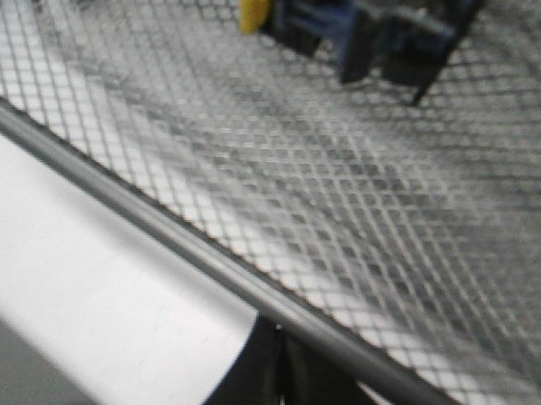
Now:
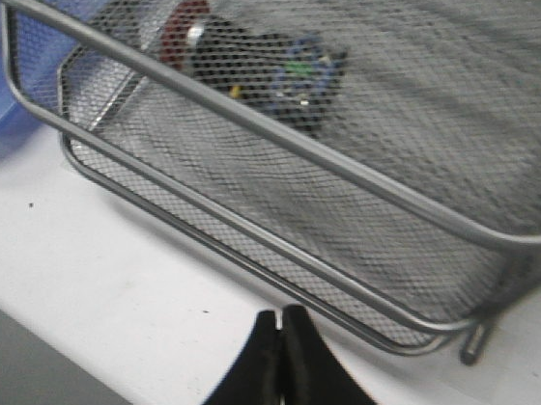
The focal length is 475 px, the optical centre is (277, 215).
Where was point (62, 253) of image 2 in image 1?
[39, 180]
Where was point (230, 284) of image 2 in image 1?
[283, 241]
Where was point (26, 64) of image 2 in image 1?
out of view
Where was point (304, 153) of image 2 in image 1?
moved
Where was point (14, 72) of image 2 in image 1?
out of view
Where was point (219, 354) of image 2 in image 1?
hidden
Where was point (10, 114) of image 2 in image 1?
out of view
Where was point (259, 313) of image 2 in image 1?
on the gripper
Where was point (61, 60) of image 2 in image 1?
out of view
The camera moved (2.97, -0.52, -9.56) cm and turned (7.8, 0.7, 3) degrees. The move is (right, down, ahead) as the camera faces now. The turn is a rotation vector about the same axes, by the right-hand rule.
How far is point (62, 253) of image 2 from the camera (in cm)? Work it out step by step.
Same point in image 1: (39, 180)
Lens distortion: small
With the camera's turn undone = (39, 180) rotated by (-7.8, -0.7, -3) degrees = (32, 257)
Disparity in x = 32 - 62 = -30 px
Pixels from centre = 32 - 277 = -245 px
Depth = (focal length * move right - pixels from centre * move ahead) / disparity = (475 * 2.97 - (-245) * (-9.56)) / (-30) = (1410.75 - 2342.2) / (-30) = -931.45 / (-30) = 31.0 cm
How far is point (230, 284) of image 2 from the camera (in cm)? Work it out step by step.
Same point in image 1: (283, 241)
Lens distortion: small
With the camera's turn undone = (283, 241) rotated by (-7.8, -0.7, -3) degrees = (280, 307)
Disparity in x = 280 - 230 = 50 px
Pixels from centre = 280 - 277 = 3 px
Depth = (focal length * move right - pixels from centre * move ahead) / disparity = (475 * 2.97 - 3 * (-9.56)) / 50 = (1410.75 - (-28.68)) / 50 = 1439.43 / 50 = 28.8 cm
